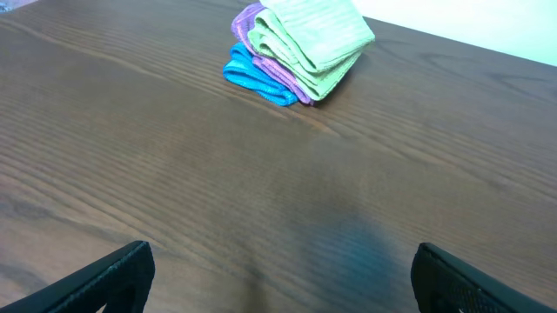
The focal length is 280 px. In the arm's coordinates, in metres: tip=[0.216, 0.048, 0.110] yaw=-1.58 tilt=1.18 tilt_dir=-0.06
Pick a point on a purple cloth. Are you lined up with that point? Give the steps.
Purple cloth: at (244, 21)
Spot straight below the gripper: below the image
Gap right in the image: about -0.035 m
Gap up in the image: about 0.283 m
Image right, in the arm's axes = (cos(yaw), sin(yaw)) = (cos(-1.58), sin(-1.58)) = (-0.009, -1.000)
Image up, in the arm's axes = (-sin(yaw), cos(yaw)) = (1.000, -0.009)
Move = gap right * image right + gap up * image up = -0.035 * (-0.009, -1.000) + 0.283 * (1.000, -0.009) = (0.283, 0.032) m
Goal = tip + move = (0.216, 0.048) + (0.283, 0.032) = (0.499, 0.080) m
Distance to move = sqrt(0.283^2 + 0.032^2) = 0.285 m
Lined up (within 0.02 m)? 0.285 >= 0.02, so no
